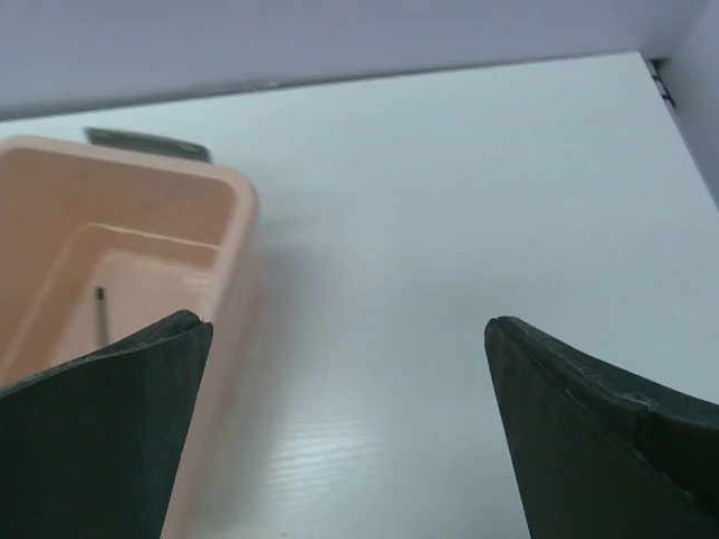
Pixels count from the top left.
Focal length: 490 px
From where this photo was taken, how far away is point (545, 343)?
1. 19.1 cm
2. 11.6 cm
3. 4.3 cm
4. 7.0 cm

2.

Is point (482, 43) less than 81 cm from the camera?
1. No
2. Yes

2.

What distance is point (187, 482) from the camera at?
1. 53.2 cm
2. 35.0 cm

2.

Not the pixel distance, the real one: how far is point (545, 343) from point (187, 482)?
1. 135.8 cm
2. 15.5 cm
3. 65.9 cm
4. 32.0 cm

4.

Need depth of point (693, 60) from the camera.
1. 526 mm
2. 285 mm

1.

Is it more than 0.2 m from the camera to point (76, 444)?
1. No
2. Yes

1.

